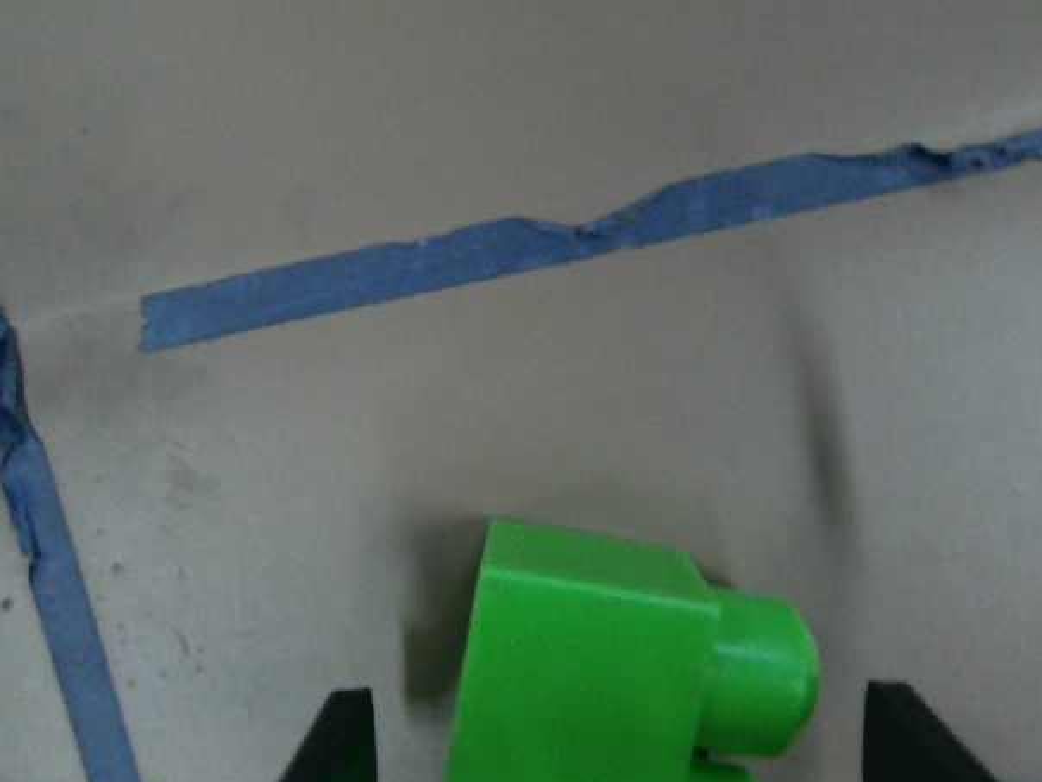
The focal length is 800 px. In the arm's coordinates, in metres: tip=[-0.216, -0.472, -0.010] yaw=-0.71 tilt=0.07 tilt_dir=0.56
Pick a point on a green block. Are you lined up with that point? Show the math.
Green block: at (604, 693)
Spot straight below the gripper: (614, 703)
Offset right in the picture ≈ -0.004 m
Offset up in the picture ≈ 0.017 m
Picture right, in the arm's axes = (cos(yaw), sin(yaw)) = (cos(-0.71), sin(-0.71)) = (0.758, -0.652)
Picture up, in the arm's axes = (-sin(yaw), cos(yaw)) = (0.652, 0.758)
Move = offset right × picture right + offset up × picture up = -0.004 × (0.758, -0.652) + 0.017 × (0.652, 0.758) = (0.008, 0.015) m
Target = tip + move = (-0.216, -0.472) + (0.008, 0.015) = (-0.208, -0.457) m
Distance to move = √(0.008² + 0.015²) = 0.017 m
Lined up (within 0.02 m)? 0.017 < 0.02, so yes
